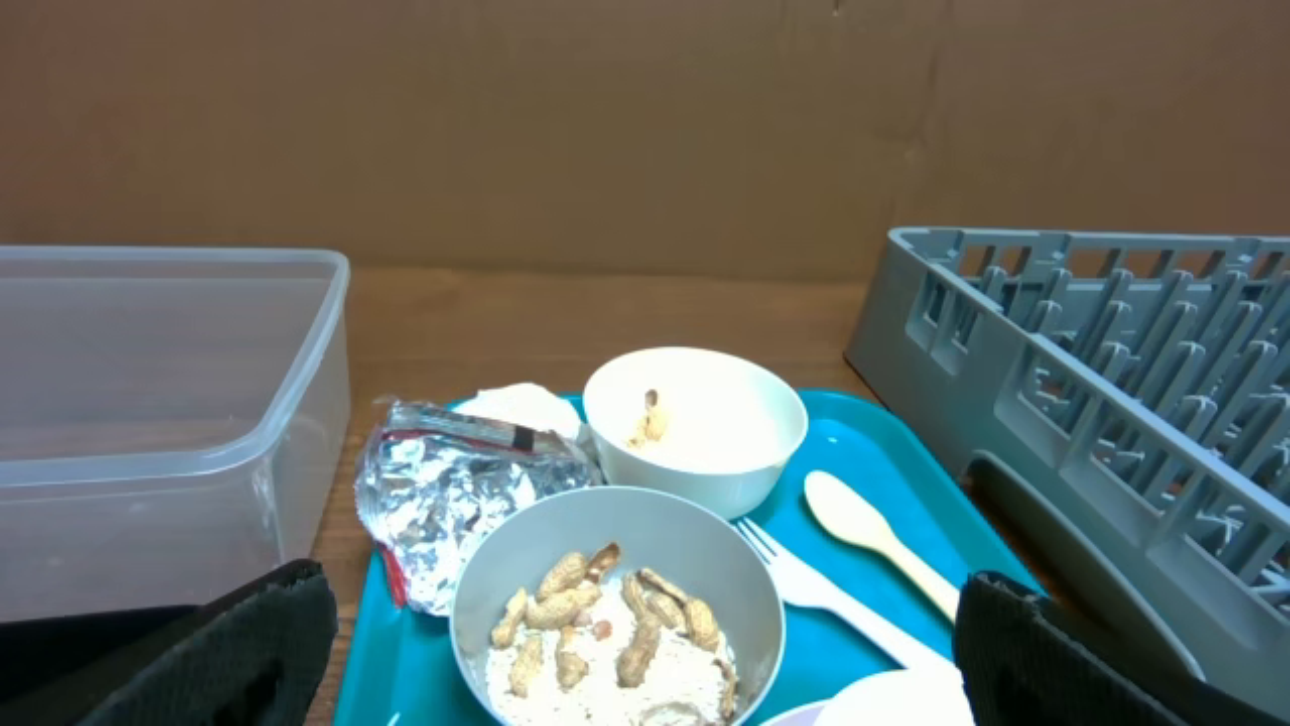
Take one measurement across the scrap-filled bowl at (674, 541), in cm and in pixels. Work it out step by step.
Real size ≈ 12.1 cm
Edge pixels: (452, 607), (780, 603)
Apparent size = sqrt((780 - 452)^2 + (607 - 603)^2) = 328 px
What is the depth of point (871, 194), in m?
0.613
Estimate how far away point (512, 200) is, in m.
0.581
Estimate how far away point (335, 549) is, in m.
0.307
